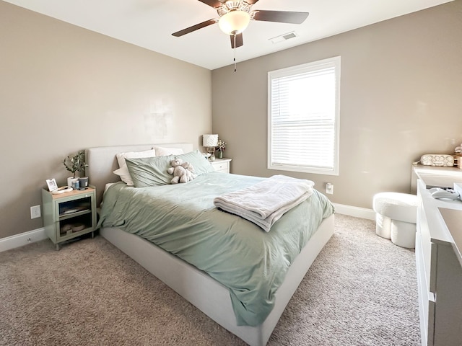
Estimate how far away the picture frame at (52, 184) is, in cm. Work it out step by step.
Endpoints: (50, 179), (54, 191)
True size ≈ 15.1 cm
Size in the image = √((54 - 50)² + (191 - 179)²) = 13 px
Focal length ≈ 220 px
Distance = focal length × true size / size in the image = 220 × 15.1 / 13 = 255.5 cm
